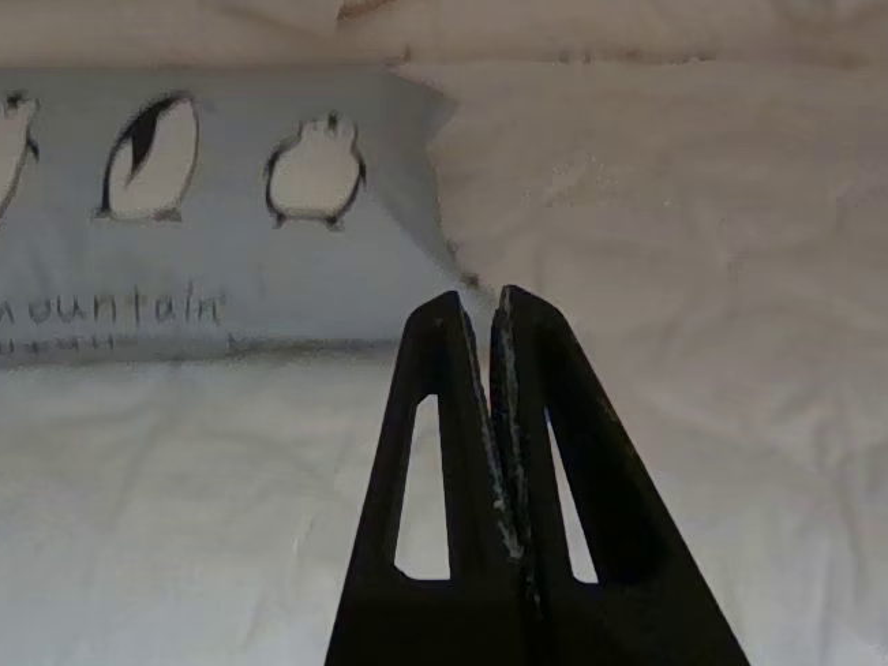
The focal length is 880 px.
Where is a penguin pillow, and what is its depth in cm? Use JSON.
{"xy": [12, 217], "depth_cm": 56.8}
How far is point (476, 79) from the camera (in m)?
1.114
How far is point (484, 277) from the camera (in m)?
0.715
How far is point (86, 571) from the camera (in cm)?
46.8
